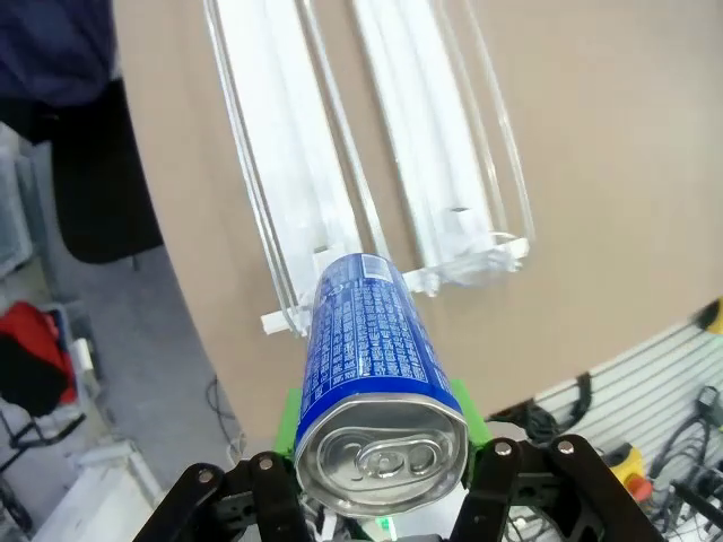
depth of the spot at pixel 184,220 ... 33 cm.
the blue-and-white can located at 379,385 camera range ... 11 cm.
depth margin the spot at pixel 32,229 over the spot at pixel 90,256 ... 32 cm.
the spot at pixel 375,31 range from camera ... 31 cm.
